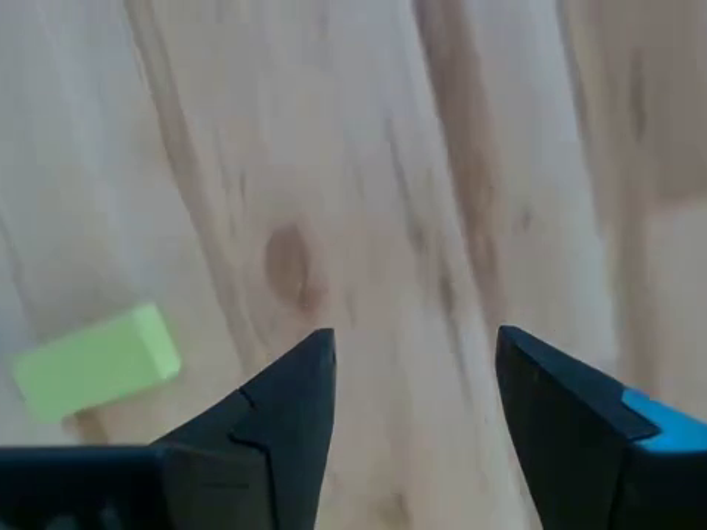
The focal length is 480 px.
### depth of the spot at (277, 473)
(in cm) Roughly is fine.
6 cm

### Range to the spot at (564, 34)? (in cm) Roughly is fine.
15 cm

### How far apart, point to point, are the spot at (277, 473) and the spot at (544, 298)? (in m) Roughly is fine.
0.13 m

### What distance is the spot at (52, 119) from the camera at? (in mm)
191 mm

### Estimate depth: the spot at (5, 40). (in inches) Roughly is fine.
7 in

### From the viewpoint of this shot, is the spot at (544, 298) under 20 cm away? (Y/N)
Y

